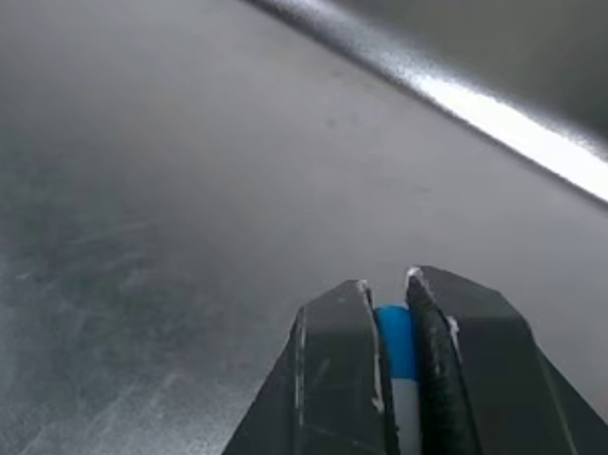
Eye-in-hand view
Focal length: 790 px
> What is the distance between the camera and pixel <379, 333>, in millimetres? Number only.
90
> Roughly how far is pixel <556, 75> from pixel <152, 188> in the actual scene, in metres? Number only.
0.061
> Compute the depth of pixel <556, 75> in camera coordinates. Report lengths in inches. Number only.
4.5
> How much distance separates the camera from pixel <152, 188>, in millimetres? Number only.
114
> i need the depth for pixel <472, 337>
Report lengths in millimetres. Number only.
82
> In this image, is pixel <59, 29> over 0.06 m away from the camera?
yep
